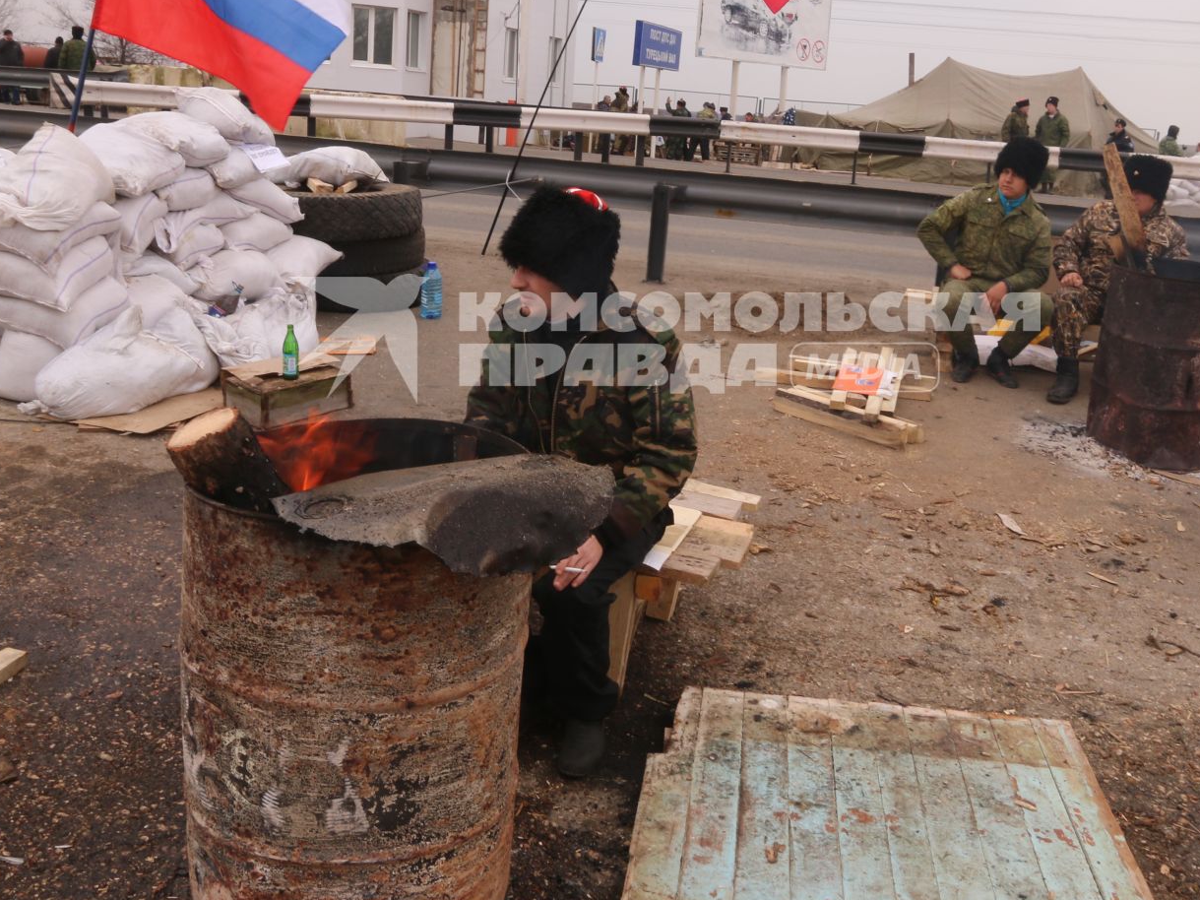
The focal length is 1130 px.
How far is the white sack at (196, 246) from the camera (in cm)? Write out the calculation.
Edges: (169, 259), (221, 230)
Physical size: about 34.2 cm
Apparent size = sqrt((221 - 169)^2 + (259 - 230)^2) = 60 px
Depth = focal length * physical size / apparent size = 1130 * 34.2 / 60 = 644.1 cm
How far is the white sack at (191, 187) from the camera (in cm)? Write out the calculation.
Edges: (166, 207), (211, 176)
Physical size: about 31.1 cm
Apparent size = sqrt((211 - 166)^2 + (207 - 176)^2) = 55 px
Depth = focal length * physical size / apparent size = 1130 * 31.1 / 55 = 639.0 cm
